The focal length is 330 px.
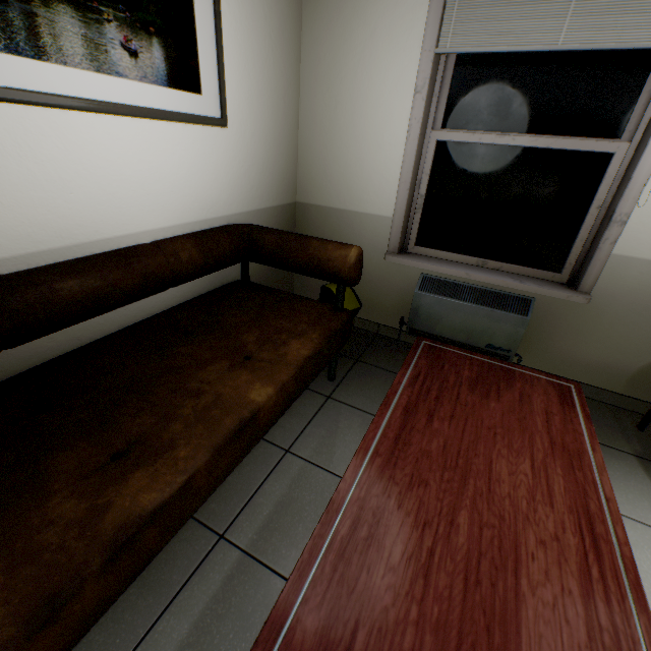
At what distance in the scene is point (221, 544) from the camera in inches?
52.1

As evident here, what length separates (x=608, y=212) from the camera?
194cm

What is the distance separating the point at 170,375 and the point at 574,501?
151 cm

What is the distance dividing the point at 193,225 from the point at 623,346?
2.82 meters

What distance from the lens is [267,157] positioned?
2291 millimetres

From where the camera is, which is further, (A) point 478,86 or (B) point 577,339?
(B) point 577,339

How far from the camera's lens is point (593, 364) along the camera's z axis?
2.26 metres

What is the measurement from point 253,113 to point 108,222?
1.19 meters

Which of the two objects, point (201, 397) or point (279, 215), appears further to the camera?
point (279, 215)

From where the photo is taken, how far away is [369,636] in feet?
2.31

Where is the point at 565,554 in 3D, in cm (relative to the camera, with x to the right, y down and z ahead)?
(65, 62, 88)

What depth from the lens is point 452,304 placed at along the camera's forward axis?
2.41 metres

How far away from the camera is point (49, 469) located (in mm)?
963

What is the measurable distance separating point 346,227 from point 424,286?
797 mm

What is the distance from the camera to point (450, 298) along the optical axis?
2.41m

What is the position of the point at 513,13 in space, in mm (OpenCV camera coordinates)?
(995, -1654, 1727)

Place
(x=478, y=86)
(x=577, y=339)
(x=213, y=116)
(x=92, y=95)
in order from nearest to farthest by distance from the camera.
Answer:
(x=92, y=95)
(x=213, y=116)
(x=478, y=86)
(x=577, y=339)

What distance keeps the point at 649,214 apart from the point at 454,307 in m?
1.16

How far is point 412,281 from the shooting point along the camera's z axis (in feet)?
8.54

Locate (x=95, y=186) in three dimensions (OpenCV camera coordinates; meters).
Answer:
(-0.97, -0.59, 1.38)

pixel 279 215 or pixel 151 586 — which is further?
pixel 279 215

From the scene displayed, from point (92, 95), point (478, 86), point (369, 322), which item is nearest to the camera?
point (92, 95)

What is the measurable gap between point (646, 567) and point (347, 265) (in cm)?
188
